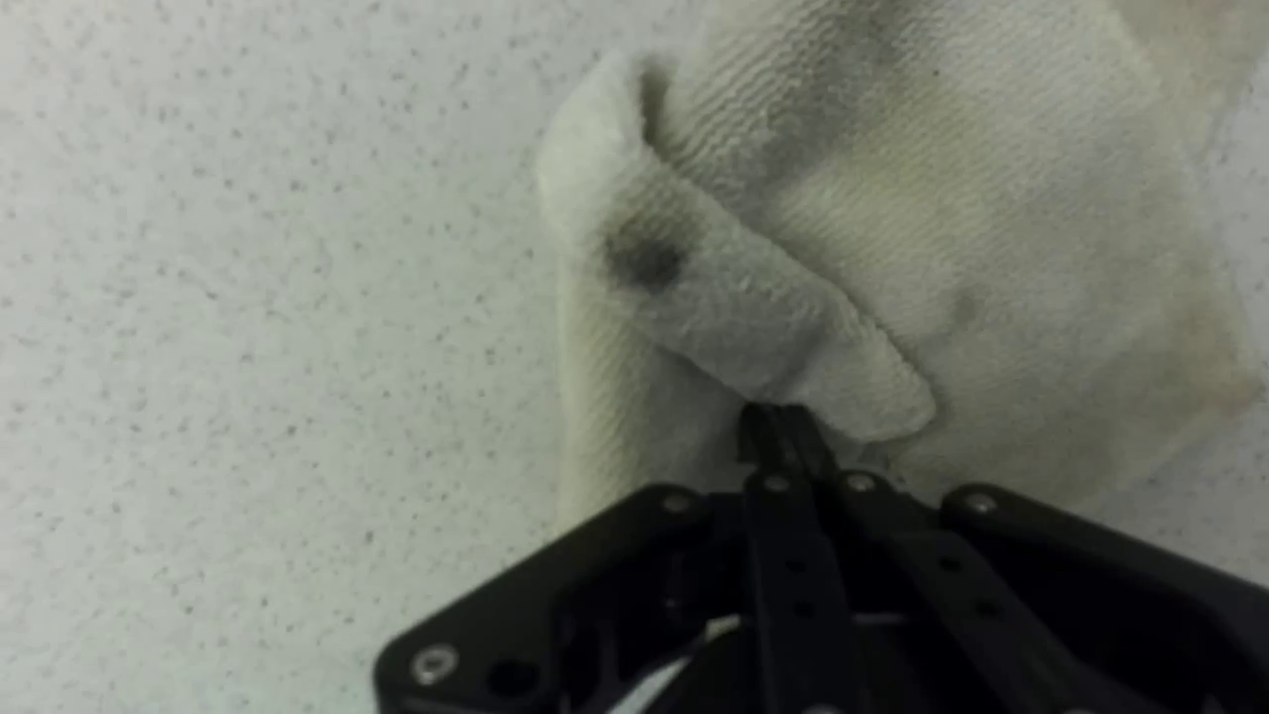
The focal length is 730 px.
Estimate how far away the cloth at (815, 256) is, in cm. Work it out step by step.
Actual size: about 14.5 cm
Opposite edges: (559, 266), (1212, 242)
Size in the image = sqrt((1212 - 559)^2 + (266 - 242)^2) = 653 px
Distance = focal length * actual size / size in the image = 730 * 14.5 / 653 = 16.2 cm
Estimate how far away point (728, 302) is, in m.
0.15
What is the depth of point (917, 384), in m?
0.17
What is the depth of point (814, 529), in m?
0.11
